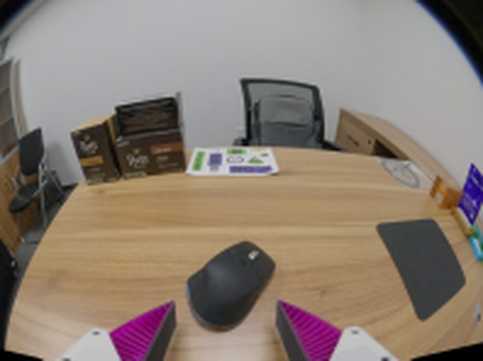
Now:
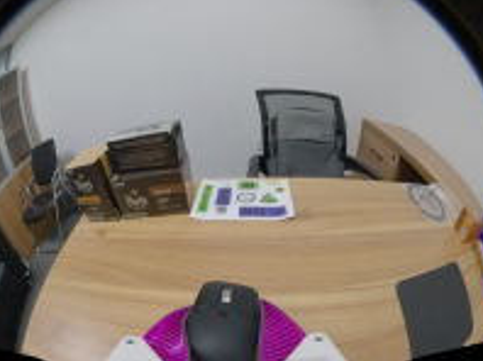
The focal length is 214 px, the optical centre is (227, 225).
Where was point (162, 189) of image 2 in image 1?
[163, 147]
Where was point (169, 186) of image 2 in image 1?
[169, 145]
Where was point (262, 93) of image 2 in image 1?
[245, 82]
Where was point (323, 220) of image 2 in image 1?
[304, 177]
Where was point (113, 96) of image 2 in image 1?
[101, 86]
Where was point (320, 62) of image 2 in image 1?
[302, 56]
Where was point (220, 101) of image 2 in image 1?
[204, 91]
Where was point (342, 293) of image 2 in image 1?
[328, 228]
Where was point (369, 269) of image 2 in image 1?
[349, 212]
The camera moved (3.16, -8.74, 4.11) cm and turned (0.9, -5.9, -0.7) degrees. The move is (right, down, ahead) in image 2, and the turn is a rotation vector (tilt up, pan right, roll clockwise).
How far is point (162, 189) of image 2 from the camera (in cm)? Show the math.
Same point in image 1: (163, 147)
Lens distortion: too large to triangulate
Depth by eye ≈ 37.9 cm
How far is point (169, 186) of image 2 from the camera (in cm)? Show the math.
Same point in image 1: (169, 145)
Lens distortion: too large to triangulate
Depth by eye ≈ 37.7 cm
